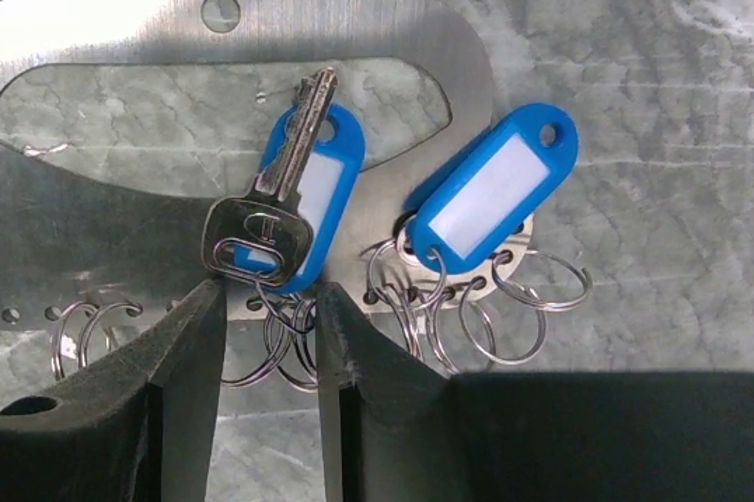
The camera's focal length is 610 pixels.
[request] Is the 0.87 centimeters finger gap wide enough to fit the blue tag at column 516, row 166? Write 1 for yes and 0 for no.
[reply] 0
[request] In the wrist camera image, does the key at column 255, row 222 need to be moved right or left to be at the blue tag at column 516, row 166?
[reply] right
